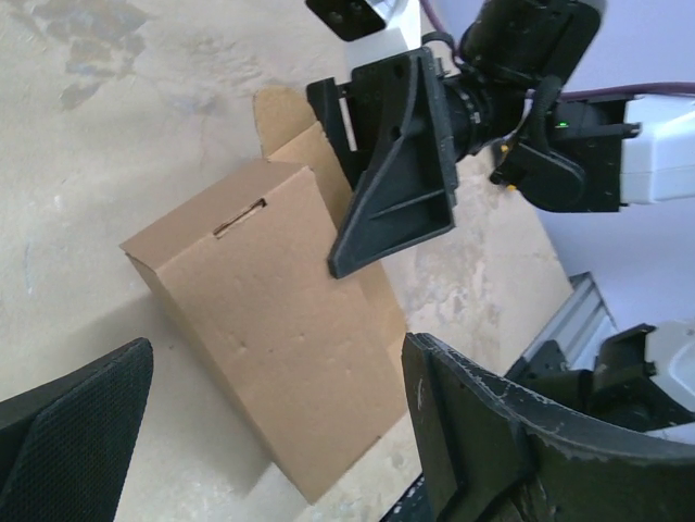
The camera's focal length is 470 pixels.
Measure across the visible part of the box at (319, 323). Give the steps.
True size ≈ 17.7 cm
Edge pixels: (219, 183), (392, 424)
Size in pixels = √((392 − 219)² + (424 − 183)²) = 297 px
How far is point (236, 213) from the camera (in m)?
0.218
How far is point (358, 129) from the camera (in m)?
0.300
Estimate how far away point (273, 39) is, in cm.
44.4
